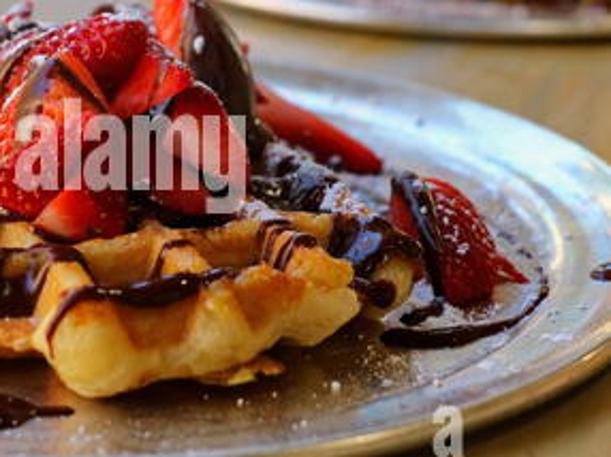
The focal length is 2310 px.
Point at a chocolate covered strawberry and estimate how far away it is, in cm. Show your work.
Pixel: (88, 48)
Edge pixels: (3, 67), (146, 37)
Span in pixels = √((146 − 3)² + (67 − 37)²) = 146 px
Real span ≈ 3.3 cm
Depth = focal length × real span / span in pixels = 2310 × 3.3 / 146 = 52.2 cm
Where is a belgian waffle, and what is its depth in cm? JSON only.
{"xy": [99, 287], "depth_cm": 49.0}
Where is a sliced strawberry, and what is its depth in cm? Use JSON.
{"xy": [16, 144], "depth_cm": 50.7}
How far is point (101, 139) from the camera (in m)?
0.499
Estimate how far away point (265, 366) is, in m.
0.494
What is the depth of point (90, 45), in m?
0.525
